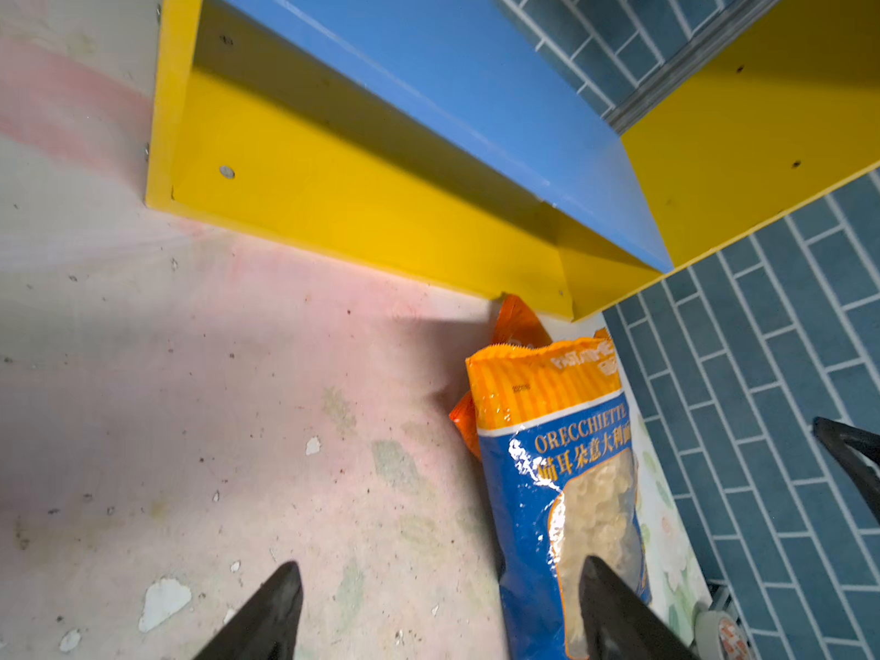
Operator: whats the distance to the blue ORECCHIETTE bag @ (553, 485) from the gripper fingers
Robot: The fingertips are 19.9 cm from the blue ORECCHIETTE bag @ (553, 485).
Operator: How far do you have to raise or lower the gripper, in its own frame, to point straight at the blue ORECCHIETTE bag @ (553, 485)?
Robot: The TCP, moving up or down in the gripper's own frame to center on the blue ORECCHIETTE bag @ (553, 485), needs to go 11.0 cm down.
